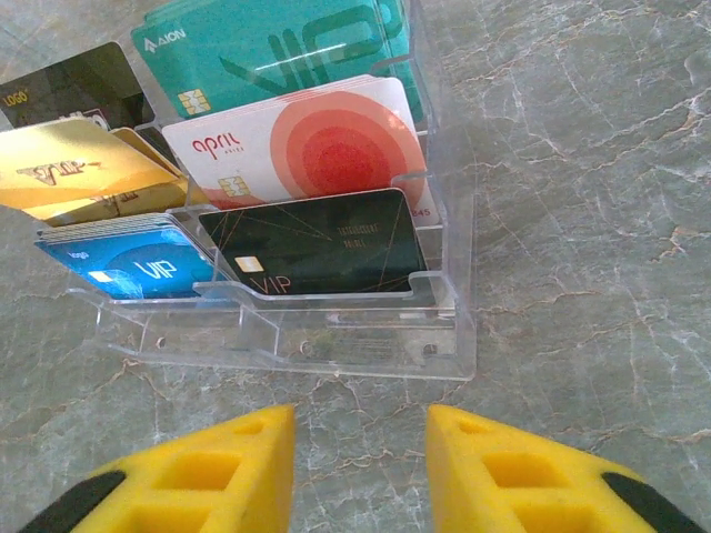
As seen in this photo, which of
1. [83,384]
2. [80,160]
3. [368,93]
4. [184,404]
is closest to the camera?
[368,93]

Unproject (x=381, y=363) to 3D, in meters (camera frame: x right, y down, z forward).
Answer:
(0.010, 0.046, 0.196)

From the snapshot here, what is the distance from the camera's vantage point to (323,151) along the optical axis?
0.472 ft

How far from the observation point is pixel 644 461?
0.484 feet

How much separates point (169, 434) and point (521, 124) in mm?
241

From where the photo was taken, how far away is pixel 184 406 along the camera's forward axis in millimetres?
234

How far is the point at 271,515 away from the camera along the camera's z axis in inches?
2.79

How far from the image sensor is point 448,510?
0.072 metres

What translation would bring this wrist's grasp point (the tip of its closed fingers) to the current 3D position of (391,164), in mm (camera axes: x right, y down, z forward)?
(10, -67, 47)

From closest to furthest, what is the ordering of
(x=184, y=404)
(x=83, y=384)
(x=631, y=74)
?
(x=631, y=74), (x=184, y=404), (x=83, y=384)

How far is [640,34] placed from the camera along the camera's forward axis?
193mm

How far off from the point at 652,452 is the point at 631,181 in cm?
10.3

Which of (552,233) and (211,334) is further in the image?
(211,334)

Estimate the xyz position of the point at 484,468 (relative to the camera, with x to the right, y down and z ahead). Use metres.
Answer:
(0.019, 0.031, 0.066)

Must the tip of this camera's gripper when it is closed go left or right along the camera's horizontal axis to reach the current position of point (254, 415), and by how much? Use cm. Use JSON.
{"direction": "left", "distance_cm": 2.1}

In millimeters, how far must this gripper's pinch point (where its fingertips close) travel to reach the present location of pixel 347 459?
109

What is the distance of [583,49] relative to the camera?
20.2cm

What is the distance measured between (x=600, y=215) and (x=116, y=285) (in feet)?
0.753

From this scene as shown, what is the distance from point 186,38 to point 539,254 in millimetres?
156

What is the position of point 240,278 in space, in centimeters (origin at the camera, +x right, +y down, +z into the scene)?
(-5.2, 0.7, 19.1)

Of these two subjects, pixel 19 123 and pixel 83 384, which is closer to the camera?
pixel 19 123

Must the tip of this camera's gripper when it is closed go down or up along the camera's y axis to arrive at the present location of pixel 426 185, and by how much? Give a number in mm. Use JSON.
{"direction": "up", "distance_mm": 60}

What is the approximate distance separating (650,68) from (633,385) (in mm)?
136

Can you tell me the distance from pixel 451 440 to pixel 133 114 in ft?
0.573

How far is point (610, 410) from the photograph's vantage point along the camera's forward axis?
6.14 inches

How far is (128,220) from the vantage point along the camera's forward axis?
0.587ft

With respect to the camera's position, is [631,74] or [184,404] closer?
[631,74]
